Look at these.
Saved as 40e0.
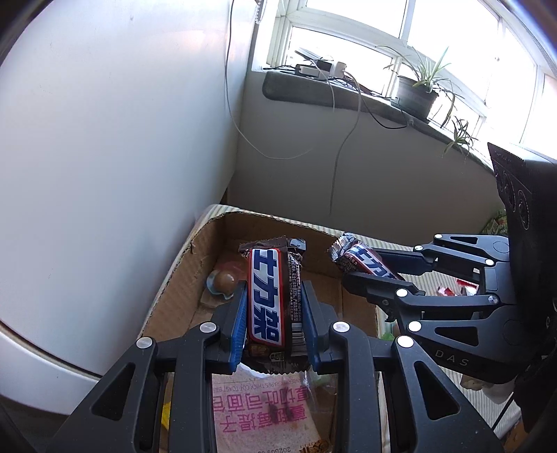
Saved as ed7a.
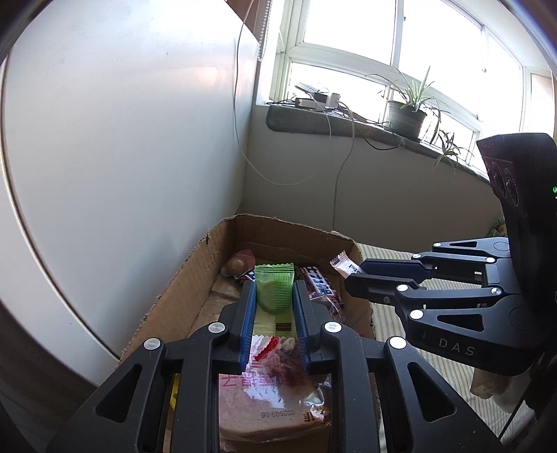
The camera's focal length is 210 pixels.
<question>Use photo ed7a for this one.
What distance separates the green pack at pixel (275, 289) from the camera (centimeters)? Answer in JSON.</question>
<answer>{"answer_cm": 11.6}</answer>
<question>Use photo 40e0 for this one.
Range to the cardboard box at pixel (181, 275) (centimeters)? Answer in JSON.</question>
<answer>{"answer_cm": 16.8}</answer>
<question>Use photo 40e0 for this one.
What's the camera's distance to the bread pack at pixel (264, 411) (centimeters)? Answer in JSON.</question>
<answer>{"answer_cm": 10.5}</answer>
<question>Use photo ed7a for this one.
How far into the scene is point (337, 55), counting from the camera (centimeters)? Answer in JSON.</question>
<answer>{"answer_cm": 93.1}</answer>
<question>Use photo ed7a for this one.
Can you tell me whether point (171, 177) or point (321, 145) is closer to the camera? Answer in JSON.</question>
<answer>{"answer": "point (171, 177)"}</answer>
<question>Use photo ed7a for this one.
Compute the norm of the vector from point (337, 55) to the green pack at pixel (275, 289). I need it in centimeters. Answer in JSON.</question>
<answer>{"answer_cm": 141.7}</answer>
